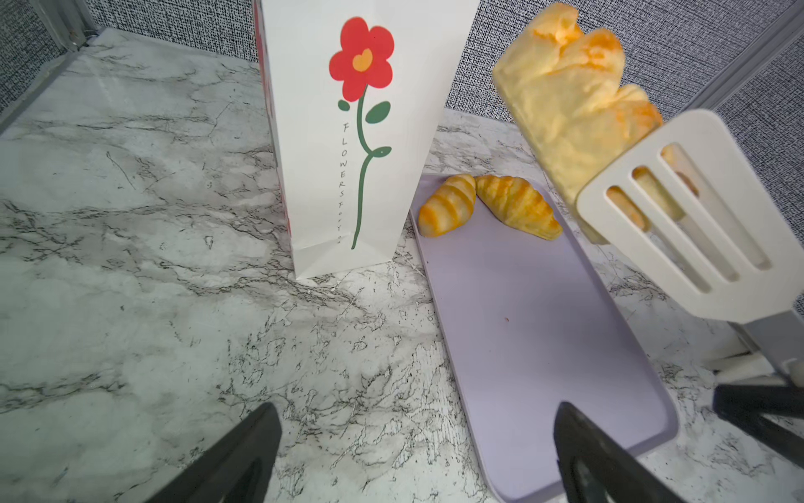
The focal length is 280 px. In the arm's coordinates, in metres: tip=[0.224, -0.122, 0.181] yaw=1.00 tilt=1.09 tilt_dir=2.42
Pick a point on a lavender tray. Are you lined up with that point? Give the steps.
Lavender tray: at (542, 344)
Going straight down, the gripper lands at: (350, 446)
Gap right in the image ≈ 0.217 m
Gap up in the image ≈ 0.098 m
Image right, in the arm's axes = (cos(yaw), sin(yaw)) = (cos(1.00), sin(1.00)) = (0.540, 0.841)
Image up, in the arm's axes = (-sin(yaw), cos(yaw)) = (-0.841, 0.540)
Move = gap right × image right + gap up × image up = 0.217 × (0.540, 0.841) + 0.098 × (-0.841, 0.540) = (0.035, 0.235) m
Goal = tip + move = (0.224, -0.122) + (0.035, 0.235) = (0.259, 0.113) m
Distance to move = √(0.035² + 0.235²) = 0.238 m
Lined up (within 0.02 m)? 0.238 ≥ 0.02, so no
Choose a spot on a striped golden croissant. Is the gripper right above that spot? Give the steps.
Striped golden croissant: at (515, 201)
Going straight down, the gripper lands at: (350, 446)
Gap right in the image ≈ 0.196 m
Gap up in the image ≈ 0.276 m
Image right, in the arm's axes = (cos(yaw), sin(yaw)) = (cos(1.00), sin(1.00)) = (0.540, 0.841)
Image up, in the arm's axes = (-sin(yaw), cos(yaw)) = (-0.841, 0.540)
Move = gap right × image right + gap up × image up = 0.196 × (0.540, 0.841) + 0.276 × (-0.841, 0.540) = (-0.126, 0.314) m
Goal = tip + move = (0.224, -0.122) + (-0.126, 0.314) = (0.098, 0.192) m
Distance to move = √((-0.126)² + 0.314²) = 0.338 m
Lined up (within 0.02 m)? 0.338 ≥ 0.02, so no
